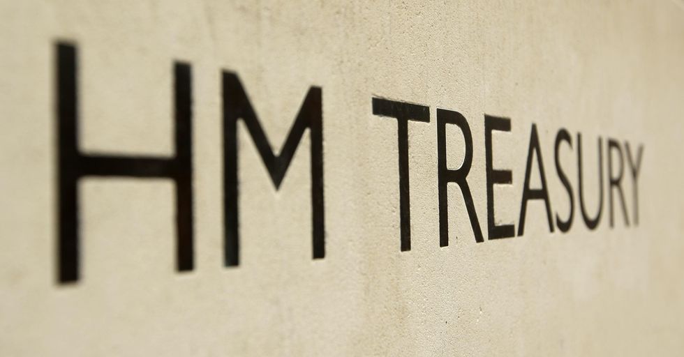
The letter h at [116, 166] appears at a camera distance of 55.3 cm.
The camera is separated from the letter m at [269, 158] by 62.5 cm.
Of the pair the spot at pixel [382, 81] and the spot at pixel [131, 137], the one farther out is the spot at pixel [382, 81].
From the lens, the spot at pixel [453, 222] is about 76.9 cm away.
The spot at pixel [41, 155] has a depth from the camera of 52.7 cm.
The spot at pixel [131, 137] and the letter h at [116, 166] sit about 1.9 cm from each other.
